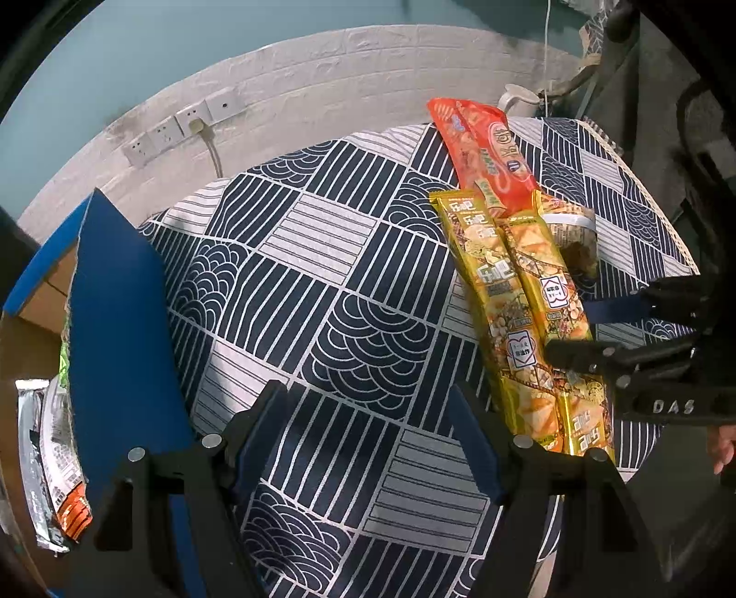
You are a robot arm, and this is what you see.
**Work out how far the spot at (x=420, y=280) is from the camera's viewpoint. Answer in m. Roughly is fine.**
0.21 m

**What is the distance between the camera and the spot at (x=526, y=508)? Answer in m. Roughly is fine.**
0.05 m

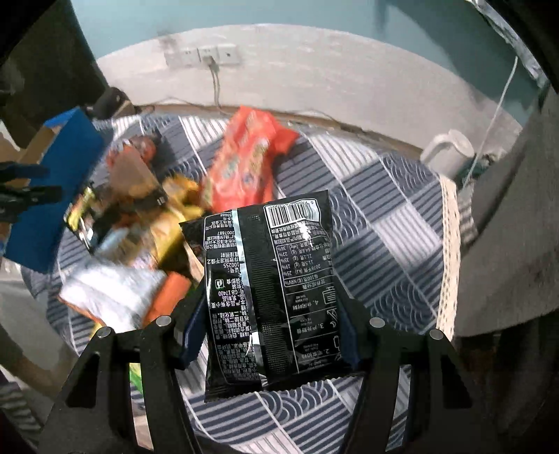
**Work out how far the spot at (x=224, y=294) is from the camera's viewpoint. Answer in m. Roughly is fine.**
0.09 m

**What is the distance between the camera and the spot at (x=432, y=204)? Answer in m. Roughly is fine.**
0.24 m

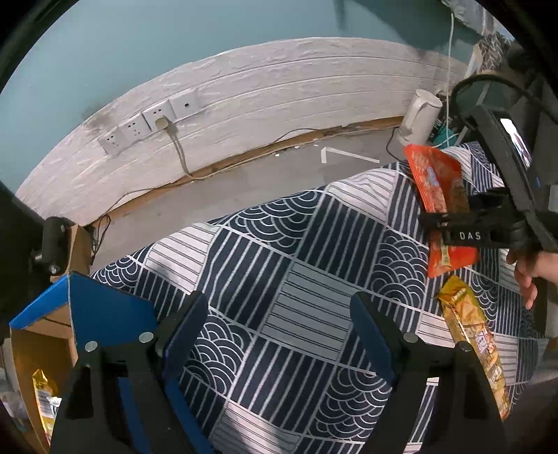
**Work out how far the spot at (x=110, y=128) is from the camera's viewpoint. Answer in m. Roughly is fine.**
0.41 m

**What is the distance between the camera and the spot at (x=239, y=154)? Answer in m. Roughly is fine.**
0.72 m

